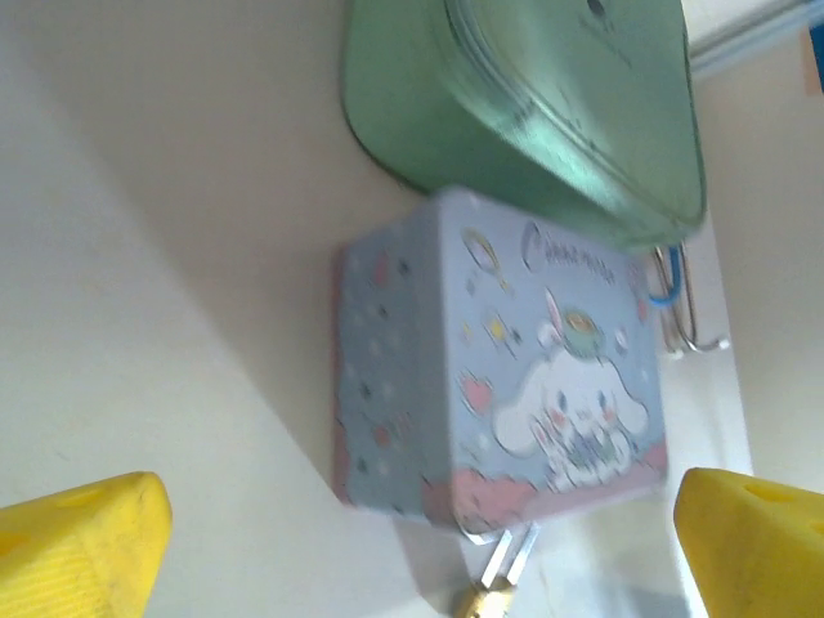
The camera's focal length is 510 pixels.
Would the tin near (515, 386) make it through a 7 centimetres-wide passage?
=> No
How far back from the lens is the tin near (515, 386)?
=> 20.1 centimetres
